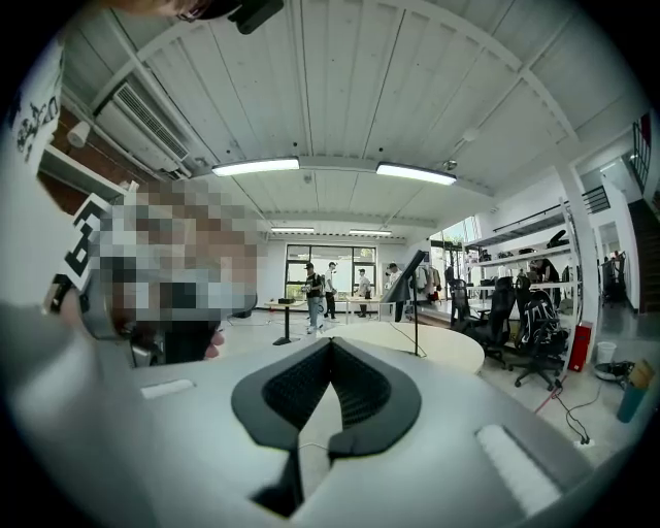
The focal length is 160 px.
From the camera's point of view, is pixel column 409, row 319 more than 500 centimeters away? No
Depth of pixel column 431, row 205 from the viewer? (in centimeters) Approximately 280.0 centimeters.
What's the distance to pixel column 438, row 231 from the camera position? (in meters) About 3.515 meters.
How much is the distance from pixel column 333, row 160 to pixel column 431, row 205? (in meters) My estimate is 2.273 meters.
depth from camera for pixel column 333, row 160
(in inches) 69.0 inches or so.
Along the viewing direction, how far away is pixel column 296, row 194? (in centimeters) Approximately 271.6 centimeters.
